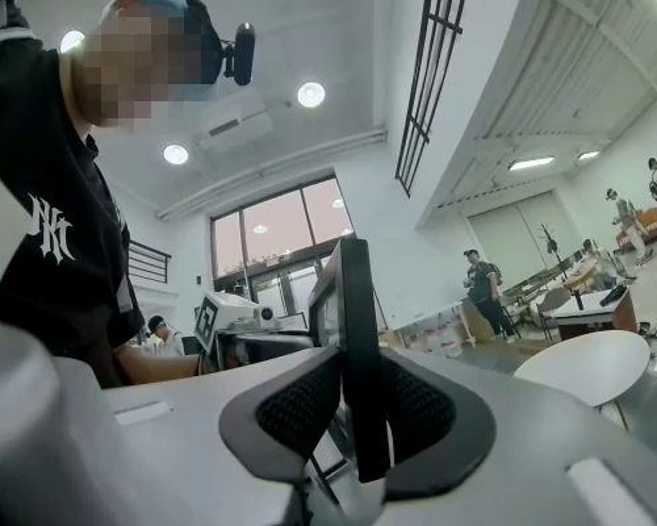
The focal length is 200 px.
Q1. Point x=511, y=145 or point x=304, y=216: which one is farther away from the camera?
A1. point x=304, y=216

Q2. How far off is point x=275, y=200 from whoever took this picture, in feet? Just the number.
A2. 15.8

Q3. between point x=430, y=339 and point x=245, y=183 which is further from camera
A3. point x=245, y=183

Q4. Camera-to-point x=526, y=225 range, in feet? Just the number.
A4. 10.9

Q5. Does point x=352, y=129 sit beyond the 26 ft mark from the camera?
A5. No

